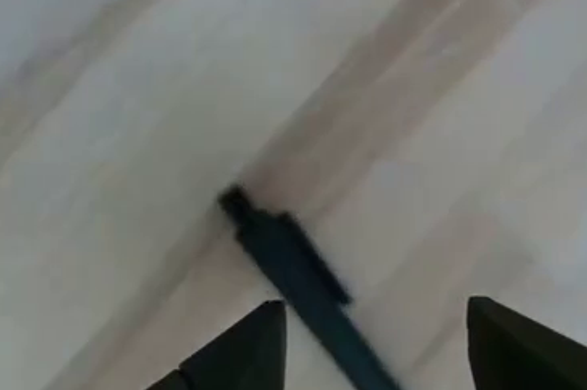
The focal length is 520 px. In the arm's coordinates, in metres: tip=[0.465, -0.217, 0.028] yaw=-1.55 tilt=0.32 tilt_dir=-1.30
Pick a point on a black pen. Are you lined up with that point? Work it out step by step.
Black pen: pixel (307, 288)
Spot straight below the gripper: (337, 278)
Offset right in the image ≈ -0.008 m
Offset up in the image ≈ -0.001 m
Image right, in the arm's axes = (cos(yaw), sin(yaw)) = (cos(-1.55), sin(-1.55)) = (0.021, -1.000)
Image up, in the arm's axes = (-sin(yaw), cos(yaw)) = (1.000, 0.021)
Move = offset right × image right + offset up × image up = -0.008 × (0.021, -1.000) + (-0.001) × (1.000, 0.021) = (-0.001, 0.008) m
Goal = tip + move = (0.465, -0.217) + (-0.001, 0.008) = (0.464, -0.209) m
Distance to move = √((-0.001)² + 0.008²) = 0.008 m
Lined up (within 0.02 m)? 0.008 < 0.02, so yes
